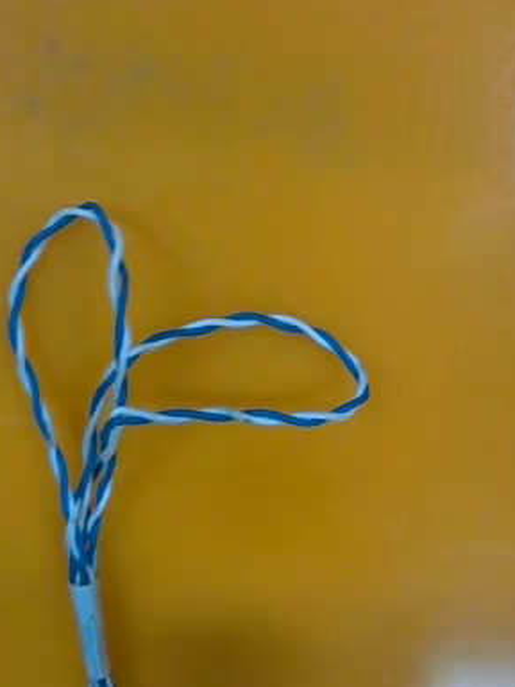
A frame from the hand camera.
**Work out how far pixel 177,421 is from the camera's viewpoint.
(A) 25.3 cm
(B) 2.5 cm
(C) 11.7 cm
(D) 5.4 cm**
(C)

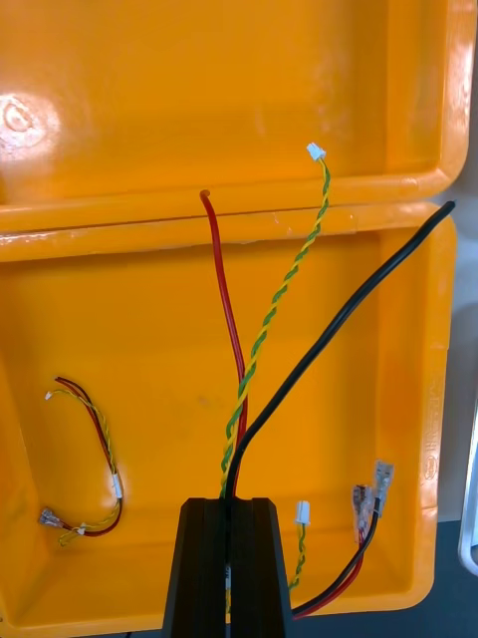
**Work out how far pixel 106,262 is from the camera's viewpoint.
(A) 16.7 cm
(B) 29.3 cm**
(B)

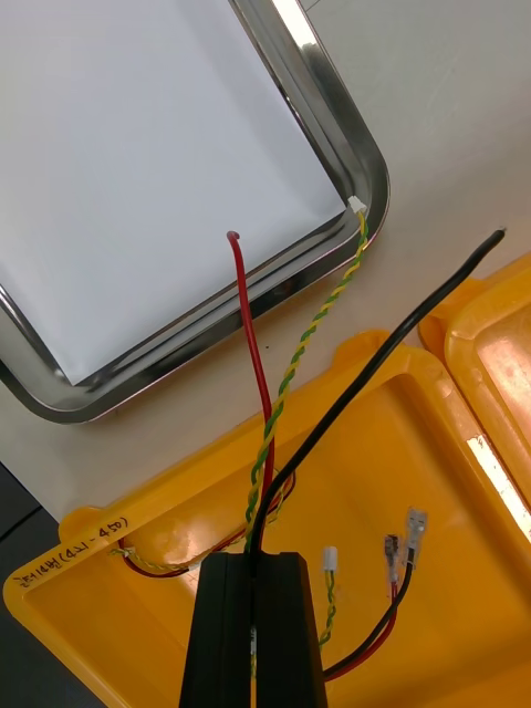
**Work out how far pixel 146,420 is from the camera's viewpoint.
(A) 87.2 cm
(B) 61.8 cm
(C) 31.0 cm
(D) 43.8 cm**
(C)

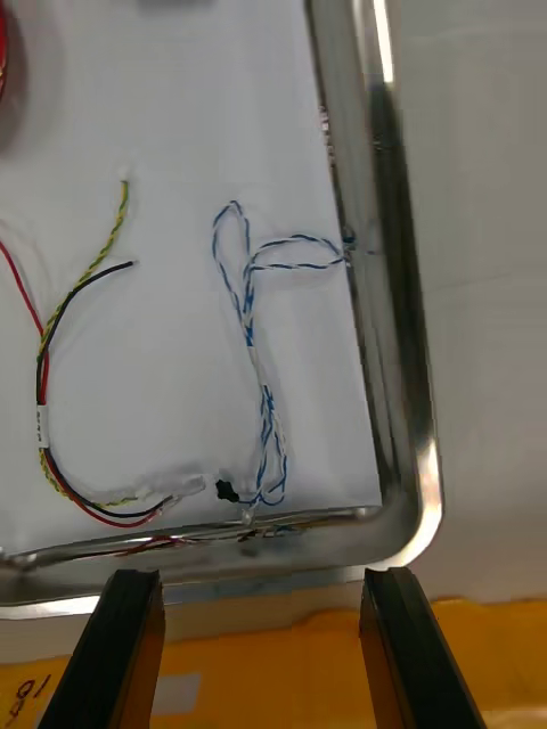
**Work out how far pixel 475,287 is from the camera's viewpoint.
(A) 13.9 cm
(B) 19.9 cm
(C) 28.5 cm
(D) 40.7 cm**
(B)

